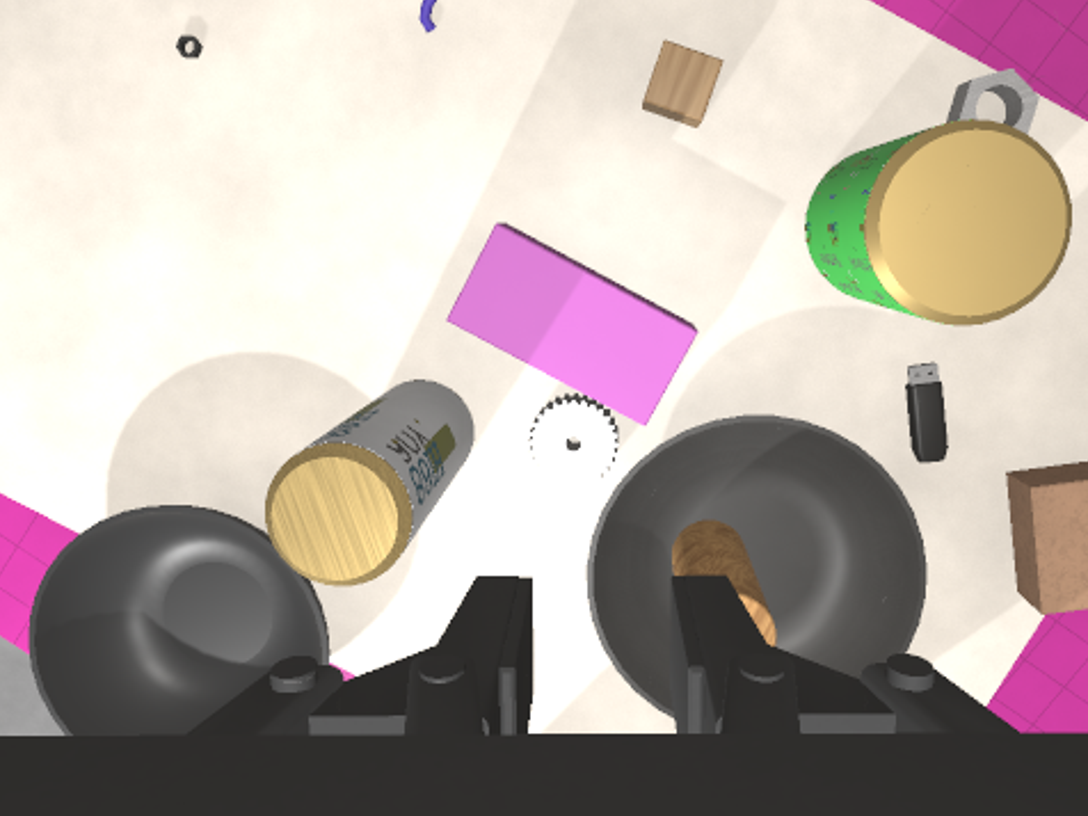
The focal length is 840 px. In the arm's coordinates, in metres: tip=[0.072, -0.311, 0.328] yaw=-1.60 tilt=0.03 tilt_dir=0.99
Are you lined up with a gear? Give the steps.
Gear: at (568, 453)
Spot straight below the gripper: (617, 350)
Offset right in the image: about -0.024 m
Offset up in the image: about -0.054 m
Image right, in the arm's axes = (cos(yaw), sin(yaw)) = (cos(-1.60), sin(-1.60)) = (-0.029, -1.000)
Image up, in the arm's axes = (-sin(yaw), cos(yaw)) = (1.000, -0.029)
Move = offset right * image right + offset up * image up = -0.024 * (-0.029, -1.000) + (-0.054) * (1.000, -0.029) = (-0.053, 0.026) m
Goal = tip + move = (0.072, -0.311) + (-0.053, 0.026) = (0.019, -0.285) m
Distance to move = sqrt((-0.053)^2 + 0.026^2) = 0.059 m
Lined up (within 0.02 m)? 0.059 >= 0.02, so no
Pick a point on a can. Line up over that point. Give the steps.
Can: at (369, 483)
Spot straight below the gripper: (617, 350)
Offset right in the image: about -0.086 m
Offset up in the image: about -0.034 m
Image right, in the arm's axes = (cos(yaw), sin(yaw)) = (cos(-1.60), sin(-1.60)) = (-0.029, -1.000)
Image up, in the arm's axes = (-sin(yaw), cos(yaw)) = (1.000, -0.029)
Move = offset right * image right + offset up * image up = -0.086 * (-0.029, -1.000) + (-0.034) * (1.000, -0.029) = (-0.032, 0.087) m
Goal = tip + move = (0.072, -0.311) + (-0.032, 0.087) = (0.040, -0.224) m
Distance to move = sqrt((-0.032)^2 + 0.087^2) = 0.093 m
Lined up already (within 0.02 m)? 0.093 >= 0.02, so no
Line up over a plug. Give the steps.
Plug: at (926, 412)
Spot straight below the gripper: (617, 350)
Offset right in the image: about 0.151 m
Offset up in the image: about -0.034 m
Image right, in the arm's axes = (cos(yaw), sin(yaw)) = (cos(-1.60), sin(-1.60)) = (-0.029, -1.000)
Image up, in the arm's axes = (-sin(yaw), cos(yaw)) = (1.000, -0.029)
Move = offset right * image right + offset up * image up = 0.151 * (-0.029, -1.000) + (-0.034) * (1.000, -0.029) = (-0.038, -0.150) m
Goal = tip + move = (0.072, -0.311) + (-0.038, -0.150) = (0.034, -0.461) m
Distance to move = sqrt((-0.038)^2 + (-0.150)^2) = 0.155 m
Lined up already (within 0.02 m)? 0.155 >= 0.02, so no
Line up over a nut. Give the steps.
Nut: at (1006, 90)
Spot straight below the gripper: (617, 350)
Offset right in the image: about 0.179 m
Offset up in the image: about 0.118 m
Image right, in the arm's axes = (cos(yaw), sin(yaw)) = (cos(-1.60), sin(-1.60)) = (-0.029, -1.000)
Image up, in the arm's axes = (-sin(yaw), cos(yaw)) = (1.000, -0.029)
Move = offset right * image right + offset up * image up = 0.179 * (-0.029, -1.000) + 0.118 * (1.000, -0.029) = (0.113, -0.182) m
Goal = tip + move = (0.072, -0.311) + (0.113, -0.182) = (0.185, -0.493) m
Distance to move = sqrt(0.113^2 + (-0.182)^2) = 0.214 m
Lined up already (within 0.02 m)? 0.214 >= 0.02, so no
